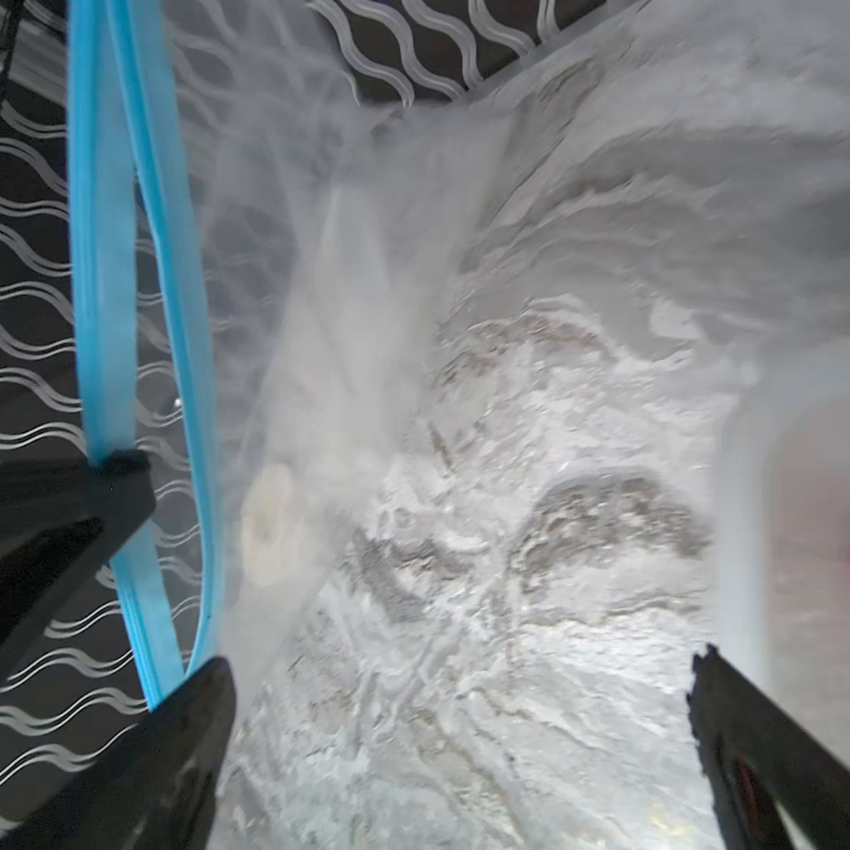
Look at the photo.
fingers -> the zipper at <103, 295>: lateral, vertical, depth? No need to be exact. Reply in plain English. To touch the zipper at <103, 295>, the robot must shift its gripper 92 mm to the left, 57 mm up and 63 mm forward.
